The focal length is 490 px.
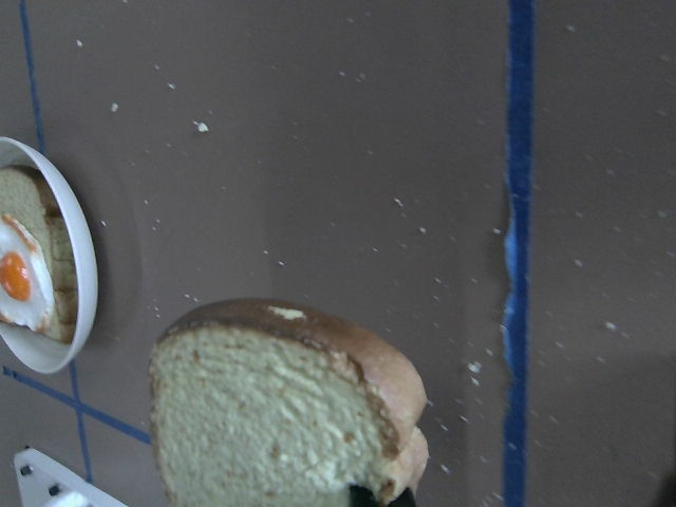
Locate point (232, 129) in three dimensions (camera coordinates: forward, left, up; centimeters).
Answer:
(28.7, 6.2, 7.2)

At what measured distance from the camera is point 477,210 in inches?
8.39

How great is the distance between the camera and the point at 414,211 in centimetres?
23.1

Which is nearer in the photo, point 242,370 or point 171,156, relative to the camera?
point 242,370

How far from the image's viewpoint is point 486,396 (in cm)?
22.6

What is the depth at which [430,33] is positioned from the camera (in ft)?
0.694

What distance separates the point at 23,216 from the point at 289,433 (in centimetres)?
37.1

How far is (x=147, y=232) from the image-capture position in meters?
0.352

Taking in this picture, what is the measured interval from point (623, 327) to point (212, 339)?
0.508 ft

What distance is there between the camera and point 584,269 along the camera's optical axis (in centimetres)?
19.3

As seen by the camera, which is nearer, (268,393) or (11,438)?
(268,393)

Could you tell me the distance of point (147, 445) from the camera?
0.399 m

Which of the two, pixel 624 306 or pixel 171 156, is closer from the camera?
pixel 624 306

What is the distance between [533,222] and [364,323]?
0.331ft

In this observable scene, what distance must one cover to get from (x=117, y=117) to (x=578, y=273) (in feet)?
1.029

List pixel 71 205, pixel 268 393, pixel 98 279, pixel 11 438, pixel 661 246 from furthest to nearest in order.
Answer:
pixel 11 438 > pixel 98 279 > pixel 71 205 > pixel 661 246 > pixel 268 393

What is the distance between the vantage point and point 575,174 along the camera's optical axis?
0.621ft

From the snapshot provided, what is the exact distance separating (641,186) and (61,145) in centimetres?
40.6

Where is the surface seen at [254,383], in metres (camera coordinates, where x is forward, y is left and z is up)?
(0.131, 0.023, -0.035)

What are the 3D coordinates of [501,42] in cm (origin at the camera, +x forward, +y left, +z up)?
(19.6, -6.5, 8.4)

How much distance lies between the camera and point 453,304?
227mm

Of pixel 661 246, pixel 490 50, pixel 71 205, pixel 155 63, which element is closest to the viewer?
pixel 661 246

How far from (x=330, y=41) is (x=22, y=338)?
39.5 centimetres
